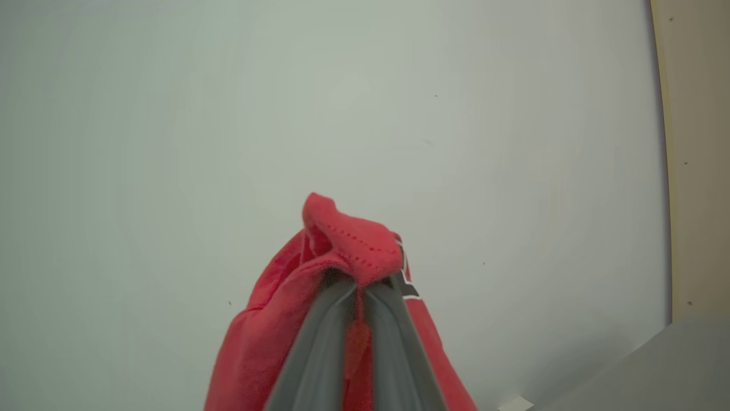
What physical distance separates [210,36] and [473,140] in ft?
1.631

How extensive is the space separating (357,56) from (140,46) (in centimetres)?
34.0

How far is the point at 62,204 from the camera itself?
1.304ft

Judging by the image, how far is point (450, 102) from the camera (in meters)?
0.534

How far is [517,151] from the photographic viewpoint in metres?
0.584

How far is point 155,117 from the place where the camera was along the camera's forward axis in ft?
1.381

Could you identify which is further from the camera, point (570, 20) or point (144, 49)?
point (570, 20)

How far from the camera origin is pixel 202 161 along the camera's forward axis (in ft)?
1.445

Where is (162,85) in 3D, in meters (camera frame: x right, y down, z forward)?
(-0.314, -0.219, 0.419)

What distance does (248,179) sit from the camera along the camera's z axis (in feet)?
1.509

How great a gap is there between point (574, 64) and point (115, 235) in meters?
0.953

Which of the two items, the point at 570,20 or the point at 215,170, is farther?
the point at 570,20

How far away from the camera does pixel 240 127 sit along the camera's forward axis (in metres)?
0.450

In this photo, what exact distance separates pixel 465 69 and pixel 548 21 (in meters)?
0.247

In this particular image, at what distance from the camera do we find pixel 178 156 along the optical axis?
1.416ft

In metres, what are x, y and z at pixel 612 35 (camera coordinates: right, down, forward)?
(0.580, -0.447, 0.608)

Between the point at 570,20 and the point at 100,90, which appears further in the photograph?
the point at 570,20

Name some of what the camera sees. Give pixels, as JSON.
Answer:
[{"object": "clothing", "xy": [348, 239]}]
